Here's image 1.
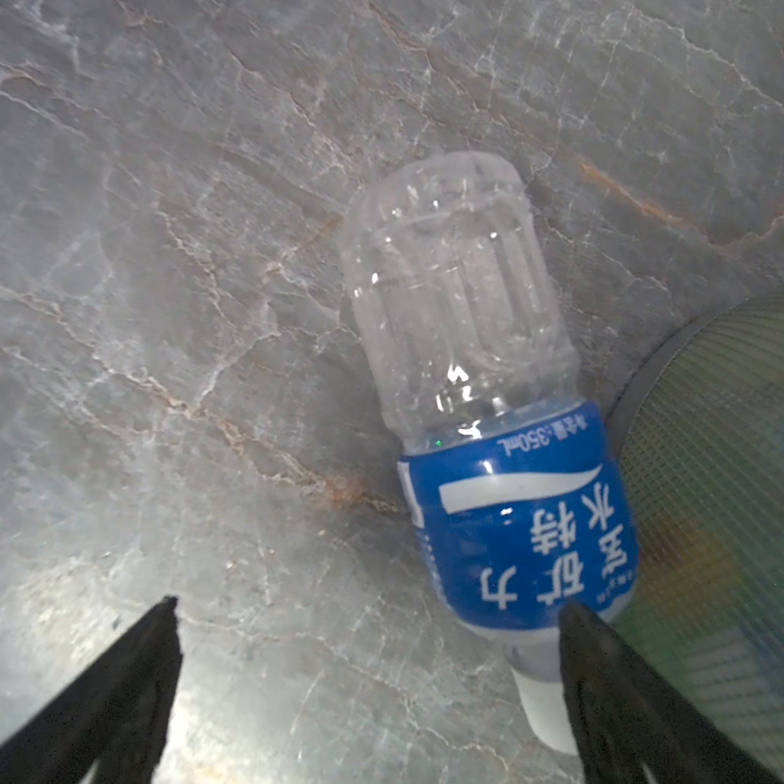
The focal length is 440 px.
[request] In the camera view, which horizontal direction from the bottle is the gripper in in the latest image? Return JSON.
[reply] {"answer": "left"}
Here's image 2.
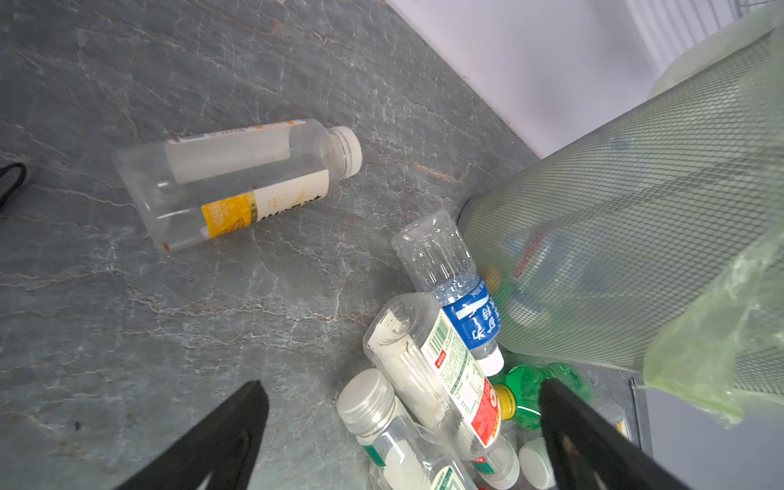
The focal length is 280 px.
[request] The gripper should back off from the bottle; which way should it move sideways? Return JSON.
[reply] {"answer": "right"}
